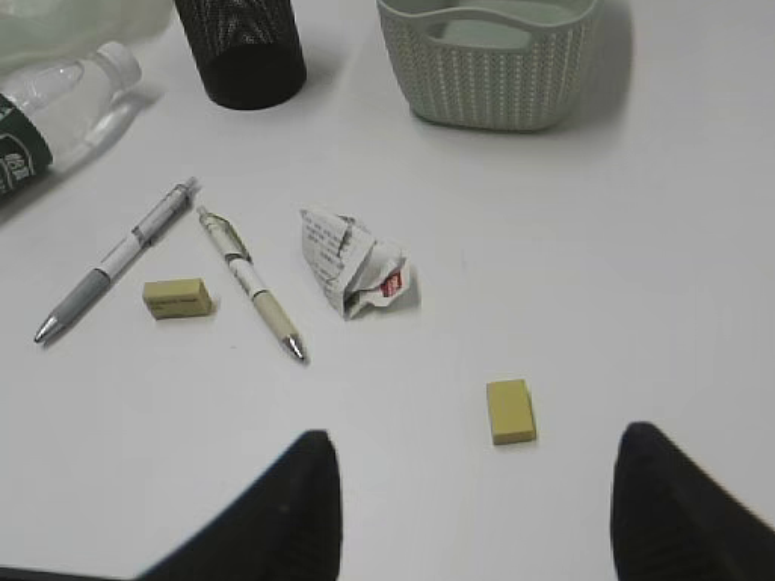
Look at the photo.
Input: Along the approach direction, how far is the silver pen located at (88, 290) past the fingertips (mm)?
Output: The silver pen located at (88, 290): 315 mm.
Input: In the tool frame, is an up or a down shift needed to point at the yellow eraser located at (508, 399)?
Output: To aim directly at the yellow eraser located at (508, 399), the end effector must shift, in its own frame, down.
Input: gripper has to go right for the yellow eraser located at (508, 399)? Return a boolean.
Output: true
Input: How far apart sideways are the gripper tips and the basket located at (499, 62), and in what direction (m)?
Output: Maybe 0.021 m right.
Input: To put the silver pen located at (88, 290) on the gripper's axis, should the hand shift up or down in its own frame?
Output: To aim directly at the silver pen located at (88, 290), the end effector must shift, in its own frame, down.
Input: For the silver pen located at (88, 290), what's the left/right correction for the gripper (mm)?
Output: Roughly 224 mm left for the silver pen located at (88, 290).
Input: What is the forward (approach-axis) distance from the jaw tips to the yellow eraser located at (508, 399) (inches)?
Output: About 9.2 in along the axis.
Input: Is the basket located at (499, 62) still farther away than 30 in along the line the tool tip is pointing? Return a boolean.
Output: false
